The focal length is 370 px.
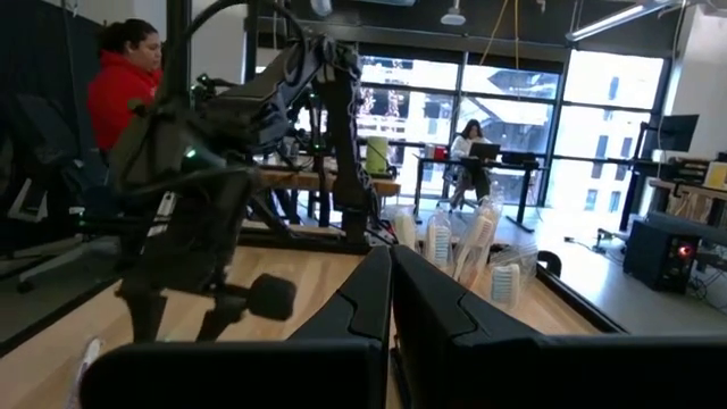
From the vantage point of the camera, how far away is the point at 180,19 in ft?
2.20

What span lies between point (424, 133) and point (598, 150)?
80.48 inches

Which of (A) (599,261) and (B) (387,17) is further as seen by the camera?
(B) (387,17)

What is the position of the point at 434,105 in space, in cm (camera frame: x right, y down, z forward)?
(86.7, -113.9, 439.2)

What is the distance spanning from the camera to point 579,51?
409.8 centimetres

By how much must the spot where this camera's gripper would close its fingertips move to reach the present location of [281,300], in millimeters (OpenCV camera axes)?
(-82, 71, 222)

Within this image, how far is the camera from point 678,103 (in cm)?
371.1

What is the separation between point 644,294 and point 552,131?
2284mm

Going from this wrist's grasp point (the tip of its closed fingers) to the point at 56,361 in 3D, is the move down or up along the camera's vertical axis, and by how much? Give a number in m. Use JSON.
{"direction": "down", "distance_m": 0.145}

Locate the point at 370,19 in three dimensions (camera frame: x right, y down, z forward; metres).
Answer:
(0.104, -1.976, 4.022)

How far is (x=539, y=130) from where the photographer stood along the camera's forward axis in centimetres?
439.2

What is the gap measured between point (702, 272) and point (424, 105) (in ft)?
9.80

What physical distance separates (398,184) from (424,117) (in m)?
2.89

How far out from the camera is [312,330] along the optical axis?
0.06 m

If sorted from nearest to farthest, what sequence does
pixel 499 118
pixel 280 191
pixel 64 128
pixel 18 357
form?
pixel 18 357
pixel 280 191
pixel 64 128
pixel 499 118

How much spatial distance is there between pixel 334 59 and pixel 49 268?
2.66m

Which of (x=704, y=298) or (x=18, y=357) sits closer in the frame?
(x=18, y=357)

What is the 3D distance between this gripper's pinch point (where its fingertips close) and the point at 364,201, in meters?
0.63

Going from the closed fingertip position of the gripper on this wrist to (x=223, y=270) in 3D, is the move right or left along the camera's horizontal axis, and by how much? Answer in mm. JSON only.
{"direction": "left", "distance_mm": 127}

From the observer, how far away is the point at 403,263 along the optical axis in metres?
0.09

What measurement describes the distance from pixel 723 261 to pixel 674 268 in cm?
37.3

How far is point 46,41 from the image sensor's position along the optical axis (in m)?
2.58

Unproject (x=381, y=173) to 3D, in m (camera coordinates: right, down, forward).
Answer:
(0.101, -0.143, 1.907)

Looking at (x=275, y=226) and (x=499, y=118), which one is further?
(x=499, y=118)

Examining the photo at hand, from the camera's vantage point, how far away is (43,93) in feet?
8.26

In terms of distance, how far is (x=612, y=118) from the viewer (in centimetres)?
422.5

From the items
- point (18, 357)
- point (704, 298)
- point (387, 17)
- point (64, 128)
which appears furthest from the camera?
point (387, 17)
